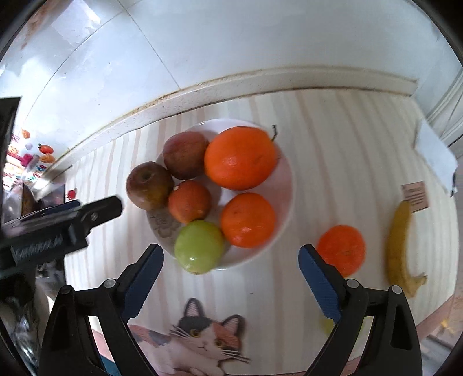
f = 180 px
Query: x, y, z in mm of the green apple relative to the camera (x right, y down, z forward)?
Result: [-30, 51, 177]
